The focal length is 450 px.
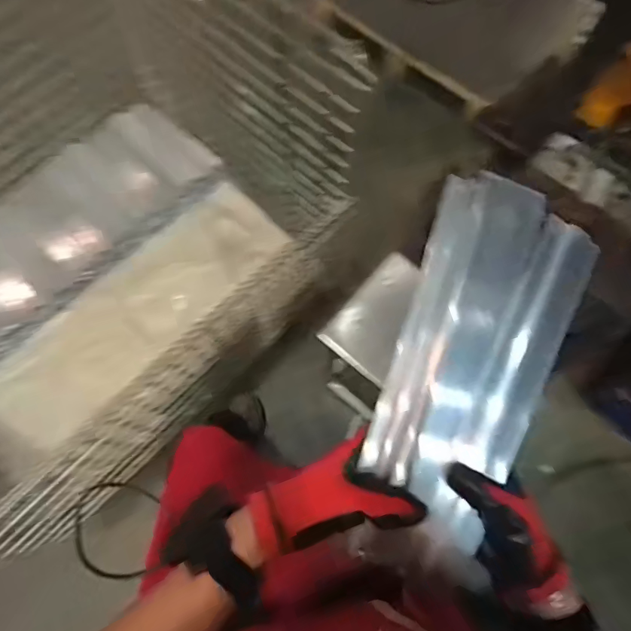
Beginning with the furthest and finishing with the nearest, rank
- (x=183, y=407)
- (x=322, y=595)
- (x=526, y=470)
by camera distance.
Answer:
(x=526, y=470) → (x=183, y=407) → (x=322, y=595)

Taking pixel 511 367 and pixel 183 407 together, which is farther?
pixel 183 407

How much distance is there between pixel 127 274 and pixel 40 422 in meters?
0.466

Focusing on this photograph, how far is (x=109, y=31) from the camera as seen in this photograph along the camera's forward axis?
1102 mm

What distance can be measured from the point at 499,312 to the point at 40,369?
126.3 centimetres

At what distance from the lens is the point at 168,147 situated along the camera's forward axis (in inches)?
53.08

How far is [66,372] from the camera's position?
4.127 ft

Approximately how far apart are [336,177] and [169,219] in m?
0.568

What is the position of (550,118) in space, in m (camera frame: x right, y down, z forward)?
(0.432, -0.362, 0.821)

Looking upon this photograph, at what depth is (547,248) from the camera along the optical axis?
38.1 cm

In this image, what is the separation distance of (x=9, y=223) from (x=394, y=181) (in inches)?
41.84

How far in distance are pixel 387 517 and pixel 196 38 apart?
0.979 m

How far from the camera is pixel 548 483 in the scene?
112.2 centimetres

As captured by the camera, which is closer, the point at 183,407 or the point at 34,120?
the point at 183,407

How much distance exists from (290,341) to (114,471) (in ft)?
2.416

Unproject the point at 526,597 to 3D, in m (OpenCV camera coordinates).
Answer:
(0.175, 0.234, 0.370)

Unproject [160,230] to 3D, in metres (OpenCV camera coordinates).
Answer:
(-0.433, -0.237, 1.249)

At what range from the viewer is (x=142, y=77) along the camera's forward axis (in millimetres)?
1227

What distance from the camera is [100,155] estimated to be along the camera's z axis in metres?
1.306

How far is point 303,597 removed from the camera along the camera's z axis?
1.229 feet

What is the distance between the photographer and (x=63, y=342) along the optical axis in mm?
1260

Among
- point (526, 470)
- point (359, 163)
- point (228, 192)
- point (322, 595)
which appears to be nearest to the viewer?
point (322, 595)

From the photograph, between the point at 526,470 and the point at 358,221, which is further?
the point at 358,221
